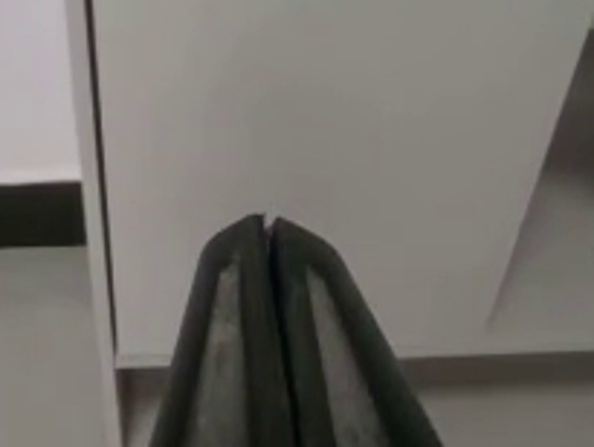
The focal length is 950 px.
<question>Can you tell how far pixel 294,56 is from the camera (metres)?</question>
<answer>Roughly 0.466 metres from the viewpoint.</answer>
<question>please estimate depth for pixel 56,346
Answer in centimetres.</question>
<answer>78.5 centimetres, roughly.</answer>
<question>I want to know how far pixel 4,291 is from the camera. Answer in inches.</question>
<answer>Maybe 32.3 inches.</answer>
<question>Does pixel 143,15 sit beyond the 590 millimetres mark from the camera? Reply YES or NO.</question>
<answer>NO</answer>
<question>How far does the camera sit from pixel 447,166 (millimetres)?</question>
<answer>It's about 534 millimetres away.</answer>
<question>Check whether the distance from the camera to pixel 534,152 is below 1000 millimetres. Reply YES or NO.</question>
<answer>YES</answer>
